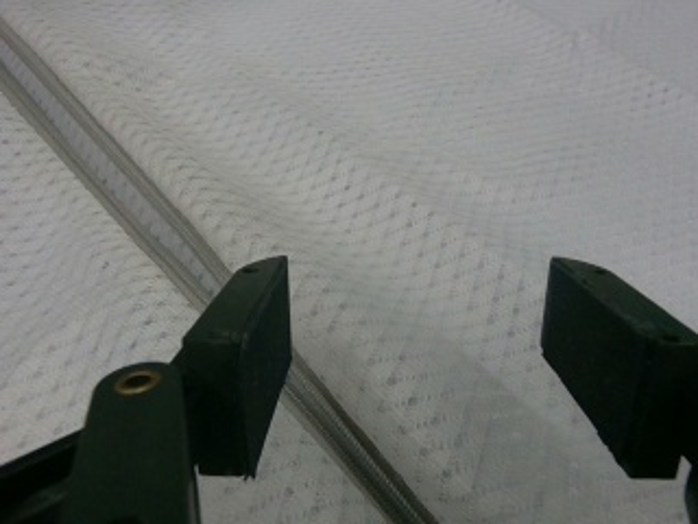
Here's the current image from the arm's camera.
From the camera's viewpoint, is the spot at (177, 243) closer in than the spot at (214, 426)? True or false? False
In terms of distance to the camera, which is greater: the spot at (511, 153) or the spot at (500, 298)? The spot at (511, 153)
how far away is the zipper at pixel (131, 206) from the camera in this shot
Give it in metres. Approx. 0.168 m
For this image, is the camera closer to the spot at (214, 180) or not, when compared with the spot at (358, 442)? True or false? False
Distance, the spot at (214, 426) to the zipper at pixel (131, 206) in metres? Approx. 0.119 m
